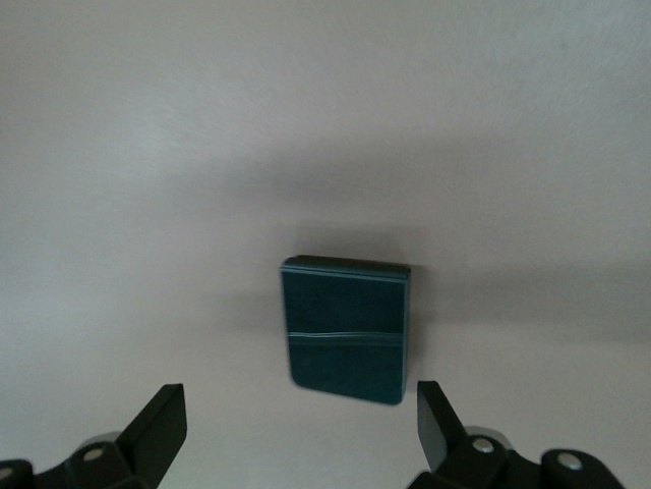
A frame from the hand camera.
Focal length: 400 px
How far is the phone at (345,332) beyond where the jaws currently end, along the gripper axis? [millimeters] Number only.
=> 47
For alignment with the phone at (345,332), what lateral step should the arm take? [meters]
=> right: 0.020
